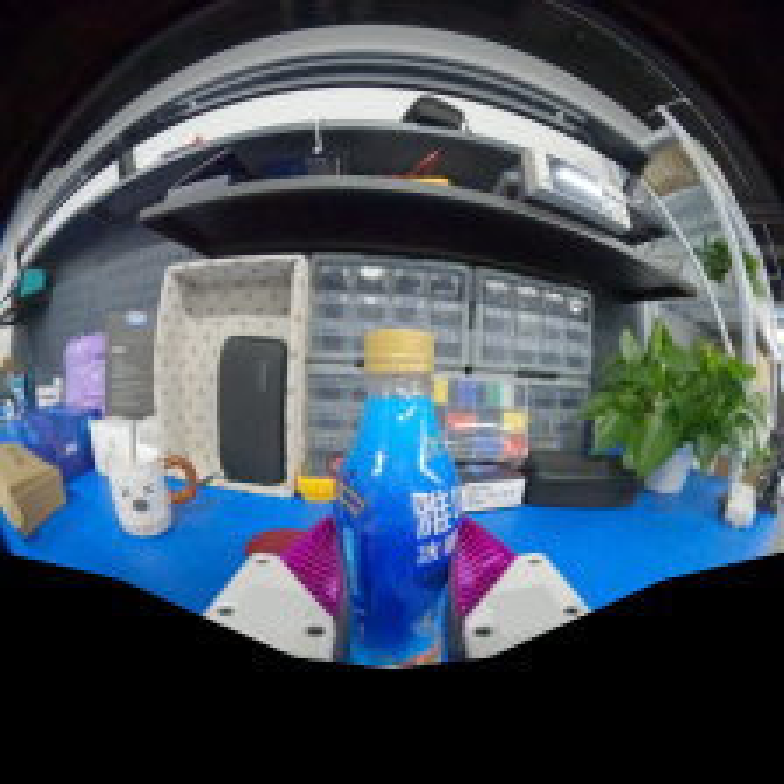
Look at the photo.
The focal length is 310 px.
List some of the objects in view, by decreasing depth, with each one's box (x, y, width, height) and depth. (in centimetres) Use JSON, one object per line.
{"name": "gray box", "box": [472, 270, 123, 108], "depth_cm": 50.2}
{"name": "gray box", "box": [308, 252, 164, 116], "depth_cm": 48.0}
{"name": "fabric storage basket", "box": [154, 256, 154, 241], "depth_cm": 44.1}
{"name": "black box", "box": [455, 462, 70, 49], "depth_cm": 39.4}
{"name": "black case", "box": [217, 336, 70, 150], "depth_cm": 39.0}
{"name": "black case", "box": [525, 452, 115, 56], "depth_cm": 38.2}

